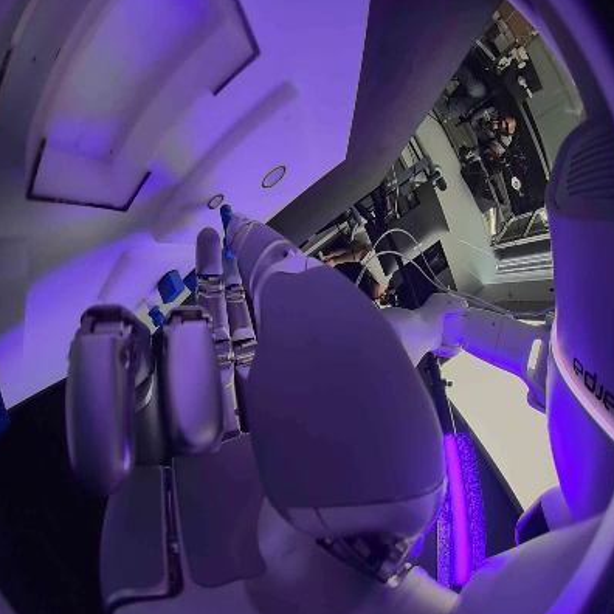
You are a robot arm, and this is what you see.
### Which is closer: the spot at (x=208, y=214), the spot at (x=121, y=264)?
spot at (x=121, y=264)

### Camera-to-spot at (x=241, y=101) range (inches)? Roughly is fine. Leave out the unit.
3

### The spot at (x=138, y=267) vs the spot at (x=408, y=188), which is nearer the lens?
spot at (x=138, y=267)

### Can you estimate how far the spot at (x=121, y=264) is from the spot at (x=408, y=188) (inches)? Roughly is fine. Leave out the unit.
67

